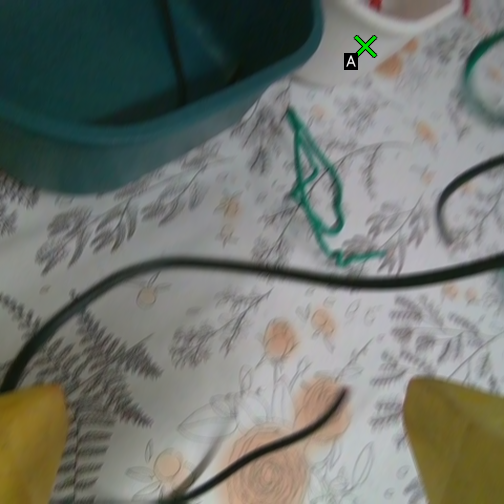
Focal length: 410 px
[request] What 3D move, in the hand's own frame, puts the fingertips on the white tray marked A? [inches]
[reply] 2.8 right; 3.0 up; 6.9 forward
